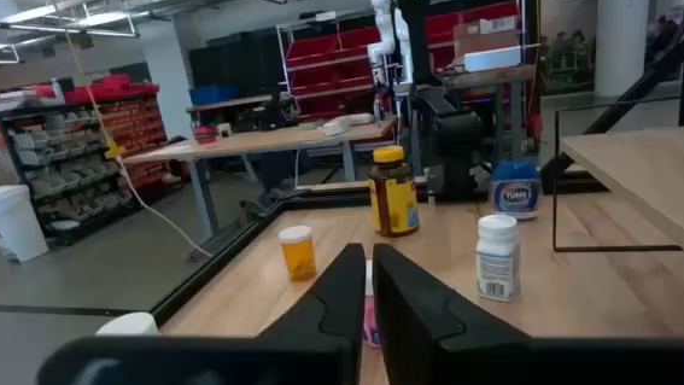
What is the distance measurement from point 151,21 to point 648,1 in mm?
6054

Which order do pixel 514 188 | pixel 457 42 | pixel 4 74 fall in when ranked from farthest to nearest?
pixel 4 74
pixel 457 42
pixel 514 188

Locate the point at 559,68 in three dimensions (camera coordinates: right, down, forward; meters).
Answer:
(2.756, -1.577, 4.965)

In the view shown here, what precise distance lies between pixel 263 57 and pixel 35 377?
4541 mm

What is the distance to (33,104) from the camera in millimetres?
3550

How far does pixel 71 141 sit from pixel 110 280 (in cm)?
187.1

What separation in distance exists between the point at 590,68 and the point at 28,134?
623.7cm

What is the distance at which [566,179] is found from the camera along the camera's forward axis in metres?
0.72

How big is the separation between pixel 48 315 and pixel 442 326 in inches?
125.44

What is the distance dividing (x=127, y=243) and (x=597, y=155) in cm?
395.0

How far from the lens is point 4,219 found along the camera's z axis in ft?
10.95

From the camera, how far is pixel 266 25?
540.3 cm

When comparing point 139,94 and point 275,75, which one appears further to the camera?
point 275,75

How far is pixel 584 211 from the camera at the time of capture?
23.75 inches

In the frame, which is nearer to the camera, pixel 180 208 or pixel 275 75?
pixel 180 208

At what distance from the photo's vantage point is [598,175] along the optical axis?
0.34m

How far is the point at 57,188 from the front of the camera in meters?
3.72

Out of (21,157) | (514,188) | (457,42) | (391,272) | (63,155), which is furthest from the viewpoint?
(63,155)

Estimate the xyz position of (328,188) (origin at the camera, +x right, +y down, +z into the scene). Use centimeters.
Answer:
(-3.1, -0.8, 92.0)

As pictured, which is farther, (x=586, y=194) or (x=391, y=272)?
(x=586, y=194)

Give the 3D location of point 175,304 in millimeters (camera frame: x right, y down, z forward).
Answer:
(-218, 147, 505)

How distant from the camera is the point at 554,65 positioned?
16.279 ft

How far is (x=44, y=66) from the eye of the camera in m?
4.91
